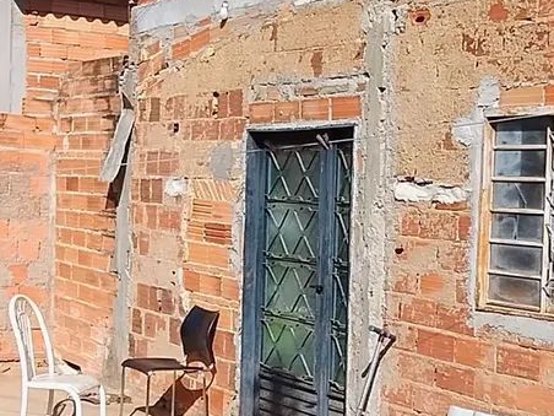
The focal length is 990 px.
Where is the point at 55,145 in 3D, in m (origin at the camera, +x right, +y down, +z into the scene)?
(-2.23, -0.63, 10.12)

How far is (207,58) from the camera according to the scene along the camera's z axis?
7448mm

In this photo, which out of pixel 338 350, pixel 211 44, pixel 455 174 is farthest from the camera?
pixel 211 44

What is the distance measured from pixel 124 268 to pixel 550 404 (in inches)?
187

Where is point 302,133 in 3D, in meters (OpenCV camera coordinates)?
(0.17, -0.49, 6.57)

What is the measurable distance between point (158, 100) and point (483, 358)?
3986 mm

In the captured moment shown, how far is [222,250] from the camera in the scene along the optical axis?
23.6ft

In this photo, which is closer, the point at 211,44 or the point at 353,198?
the point at 353,198

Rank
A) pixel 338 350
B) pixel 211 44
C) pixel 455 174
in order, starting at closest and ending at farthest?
pixel 455 174 < pixel 338 350 < pixel 211 44

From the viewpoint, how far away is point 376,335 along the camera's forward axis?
5.73m

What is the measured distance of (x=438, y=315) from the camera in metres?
5.39

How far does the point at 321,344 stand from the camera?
6333 millimetres

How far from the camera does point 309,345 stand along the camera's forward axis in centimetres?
649

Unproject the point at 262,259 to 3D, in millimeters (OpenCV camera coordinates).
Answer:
(-97, 362, 6964)

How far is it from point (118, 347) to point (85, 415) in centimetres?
96

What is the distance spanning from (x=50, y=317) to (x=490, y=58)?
642cm

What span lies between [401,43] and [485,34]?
662 mm

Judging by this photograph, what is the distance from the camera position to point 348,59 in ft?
19.9

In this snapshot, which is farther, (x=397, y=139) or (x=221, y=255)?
(x=221, y=255)

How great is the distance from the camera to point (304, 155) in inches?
259

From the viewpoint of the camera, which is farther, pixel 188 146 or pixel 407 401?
pixel 188 146

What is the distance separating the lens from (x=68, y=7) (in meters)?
12.4

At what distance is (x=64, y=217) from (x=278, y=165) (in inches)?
148
